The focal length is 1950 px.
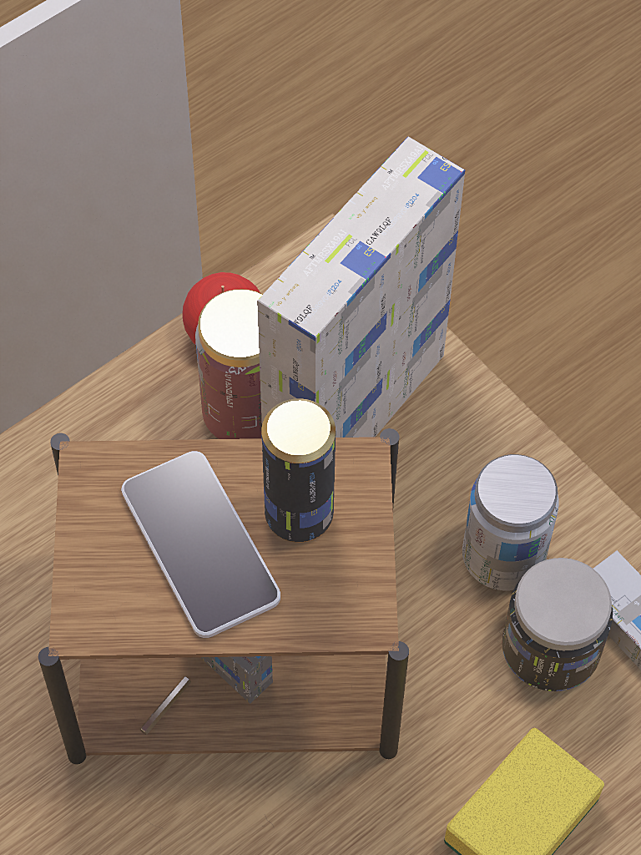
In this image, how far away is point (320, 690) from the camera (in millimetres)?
1649

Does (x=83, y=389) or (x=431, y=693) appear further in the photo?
(x=83, y=389)

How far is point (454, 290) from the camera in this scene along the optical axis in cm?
275.3

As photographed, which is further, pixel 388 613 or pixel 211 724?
pixel 211 724

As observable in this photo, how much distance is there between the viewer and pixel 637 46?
2979 mm

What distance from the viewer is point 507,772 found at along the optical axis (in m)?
1.58

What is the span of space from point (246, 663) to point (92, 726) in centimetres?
15.0

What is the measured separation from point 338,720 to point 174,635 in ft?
0.78

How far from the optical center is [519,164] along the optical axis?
286.4cm

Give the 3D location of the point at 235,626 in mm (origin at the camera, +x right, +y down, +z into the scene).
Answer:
(-63, 149, 1457)

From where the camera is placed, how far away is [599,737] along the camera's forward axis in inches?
64.42

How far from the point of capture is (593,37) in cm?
298.7

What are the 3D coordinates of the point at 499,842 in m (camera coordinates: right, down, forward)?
(0.142, 0.330, 1.550)

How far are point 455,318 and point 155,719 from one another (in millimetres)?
1216

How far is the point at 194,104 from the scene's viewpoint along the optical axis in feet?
9.57

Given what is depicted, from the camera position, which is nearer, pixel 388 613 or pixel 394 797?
pixel 388 613

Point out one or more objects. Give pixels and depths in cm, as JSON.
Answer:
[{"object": "jar", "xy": [509, 520], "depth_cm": 159.7}]

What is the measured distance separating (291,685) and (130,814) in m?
0.17
